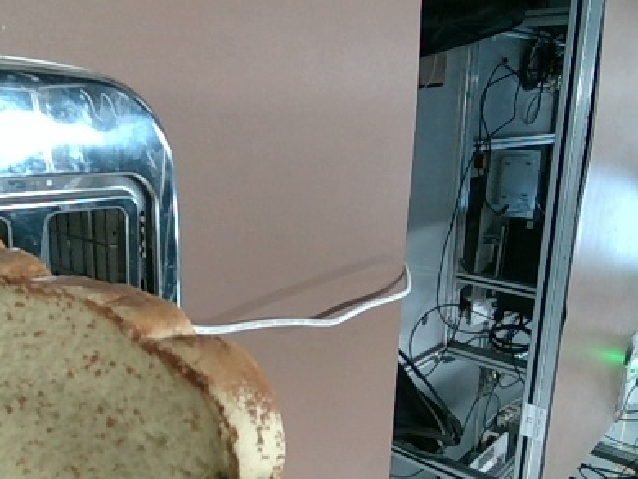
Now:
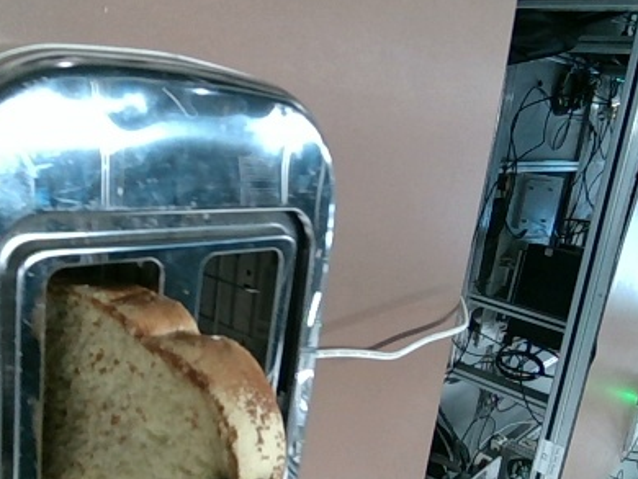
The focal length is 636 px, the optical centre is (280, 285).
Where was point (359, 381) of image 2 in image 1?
[306, 350]
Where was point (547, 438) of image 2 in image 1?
[529, 402]
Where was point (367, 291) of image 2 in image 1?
[302, 265]
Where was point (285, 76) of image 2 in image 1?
[186, 71]
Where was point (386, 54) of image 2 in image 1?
[291, 44]
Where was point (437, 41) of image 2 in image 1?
[343, 27]
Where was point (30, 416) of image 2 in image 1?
out of view
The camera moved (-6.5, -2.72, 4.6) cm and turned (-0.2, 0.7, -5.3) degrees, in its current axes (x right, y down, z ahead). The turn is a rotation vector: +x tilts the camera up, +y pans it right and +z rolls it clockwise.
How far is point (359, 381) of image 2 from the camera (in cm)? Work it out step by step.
Match in image 1: (306, 350)
Lens distortion: small
With the camera's turn undone = (306, 350) rotated by (0.2, -0.7, 5.3) degrees = (292, 350)
Disparity in x = 292 − 359 = -67 px
Pixels from centre = 292 − 280 = 12 px
Depth = (focal length × move right − pixels from centre × move ahead) / disparity = (636 × (-6.5) − 12 × 4.6) / (-67) = (-4134 − 55.2) / (-67) = -4189.2 / (-67) = 62.5 cm
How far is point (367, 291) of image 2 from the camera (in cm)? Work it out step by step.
Match in image 1: (302, 265)
Lens distortion: small
With the camera's turn undone = (302, 265) rotated by (0.2, -0.7, 5.3) degrees = (296, 265)
Disparity in x = 296 − 367 = -71 px
Pixels from centre = 296 − 280 = 16 px
Depth = (focal length × move right − pixels from centre × move ahead) / disparity = (636 × (-6.5) − 16 × 4.6) / (-71) = (-4134 − 73.6) / (-71) = -4207.6 / (-71) = 59.3 cm
